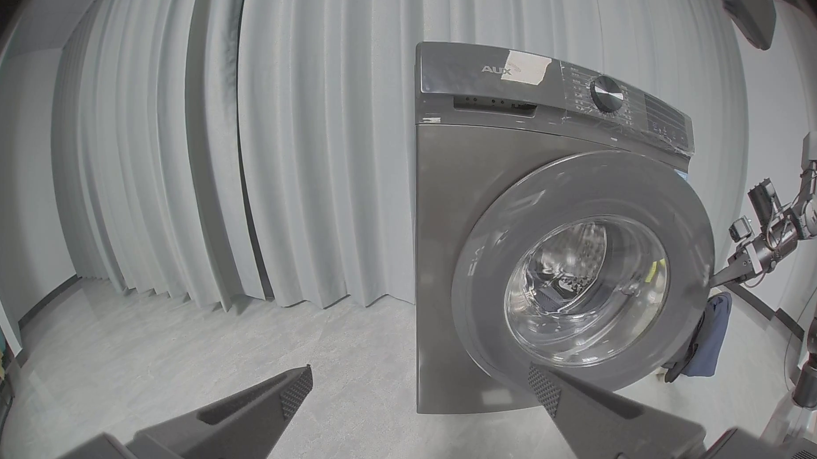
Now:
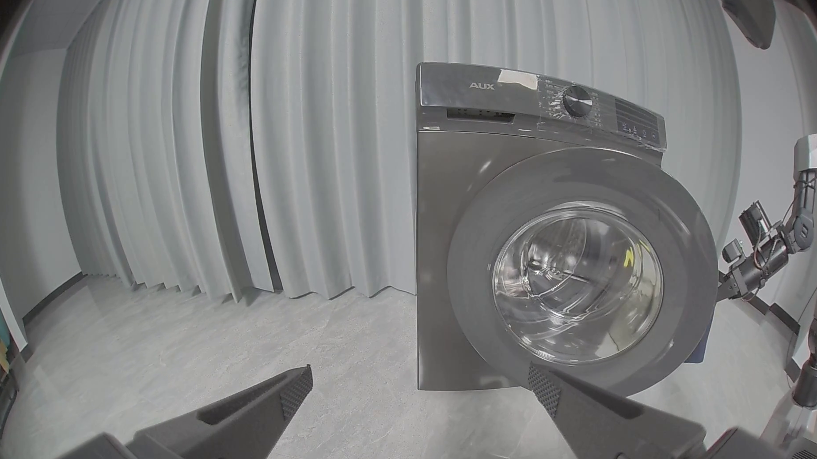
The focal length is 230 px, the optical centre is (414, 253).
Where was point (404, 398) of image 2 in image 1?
[402, 421]
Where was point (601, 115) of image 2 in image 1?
[631, 112]
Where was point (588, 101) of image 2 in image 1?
[619, 94]
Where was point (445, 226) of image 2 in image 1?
[450, 241]
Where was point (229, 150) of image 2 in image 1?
[216, 150]
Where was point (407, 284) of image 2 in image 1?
[406, 292]
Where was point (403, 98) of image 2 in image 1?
[402, 92]
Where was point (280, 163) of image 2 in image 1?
[269, 164]
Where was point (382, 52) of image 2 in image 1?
[379, 43]
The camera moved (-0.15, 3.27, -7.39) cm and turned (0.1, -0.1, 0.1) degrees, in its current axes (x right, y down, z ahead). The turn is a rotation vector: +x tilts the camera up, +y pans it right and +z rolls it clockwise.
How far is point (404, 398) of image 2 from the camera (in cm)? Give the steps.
Match in image 1: (402, 421)
Lens distortion: too large to triangulate
Estimated depth ≈ 63.9 cm
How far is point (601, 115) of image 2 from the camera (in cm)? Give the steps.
Match in image 1: (631, 112)
Lens distortion: too large to triangulate
Estimated depth ≈ 32.5 cm
